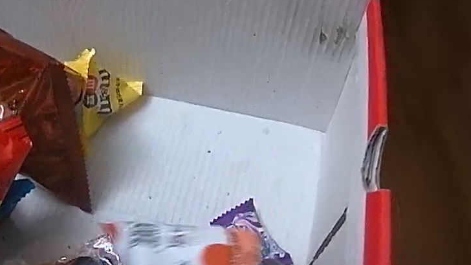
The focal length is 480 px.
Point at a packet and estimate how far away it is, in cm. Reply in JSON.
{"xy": [32, 82], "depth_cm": 23.3}
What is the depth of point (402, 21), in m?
1.595
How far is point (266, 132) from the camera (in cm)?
30.0
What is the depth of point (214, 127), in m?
0.302
